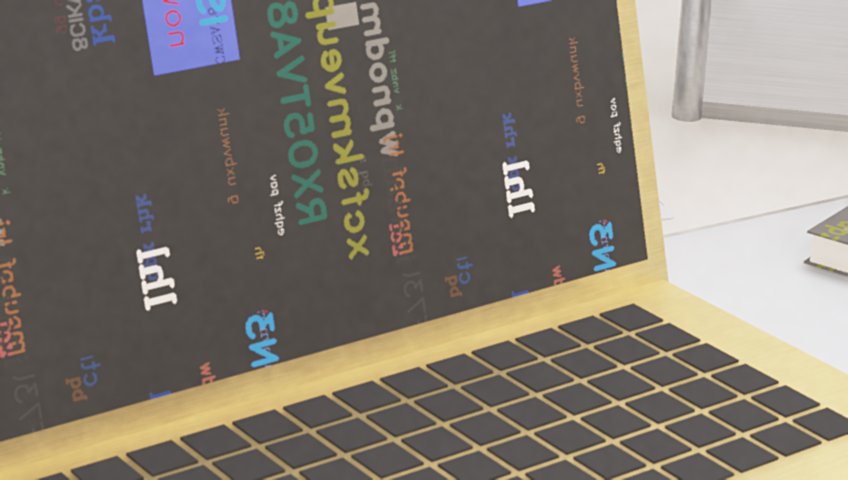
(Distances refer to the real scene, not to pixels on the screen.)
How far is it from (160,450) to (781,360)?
21.7cm

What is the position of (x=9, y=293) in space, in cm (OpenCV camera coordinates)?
(-12.4, 1.6, 66.9)

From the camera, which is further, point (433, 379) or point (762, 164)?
point (762, 164)

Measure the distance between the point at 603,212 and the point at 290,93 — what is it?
138 millimetres

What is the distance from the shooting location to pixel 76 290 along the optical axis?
2.237 ft

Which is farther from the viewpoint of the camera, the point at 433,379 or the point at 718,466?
the point at 433,379

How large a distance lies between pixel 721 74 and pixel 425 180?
329 mm

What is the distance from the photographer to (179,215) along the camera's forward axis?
701 mm

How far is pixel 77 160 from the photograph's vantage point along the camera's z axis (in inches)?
26.75

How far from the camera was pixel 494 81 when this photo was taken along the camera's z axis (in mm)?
770

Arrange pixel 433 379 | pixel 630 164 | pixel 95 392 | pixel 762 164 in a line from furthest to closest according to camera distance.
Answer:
pixel 762 164 → pixel 630 164 → pixel 433 379 → pixel 95 392

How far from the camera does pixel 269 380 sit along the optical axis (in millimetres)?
724

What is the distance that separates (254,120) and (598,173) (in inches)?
5.68

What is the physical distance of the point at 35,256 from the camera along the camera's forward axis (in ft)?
2.209

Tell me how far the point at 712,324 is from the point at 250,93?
189 millimetres

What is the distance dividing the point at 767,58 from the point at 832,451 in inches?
15.83

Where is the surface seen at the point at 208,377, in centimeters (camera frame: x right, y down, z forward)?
(-6.8, 4.4, 71.1)

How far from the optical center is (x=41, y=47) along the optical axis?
2.200 ft

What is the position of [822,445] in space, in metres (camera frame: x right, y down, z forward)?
(0.125, 0.065, 0.706)

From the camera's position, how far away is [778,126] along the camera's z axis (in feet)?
3.310

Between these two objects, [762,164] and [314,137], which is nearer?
[314,137]

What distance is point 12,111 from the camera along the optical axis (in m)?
0.666

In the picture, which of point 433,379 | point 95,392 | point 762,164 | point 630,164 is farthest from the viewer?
point 762,164
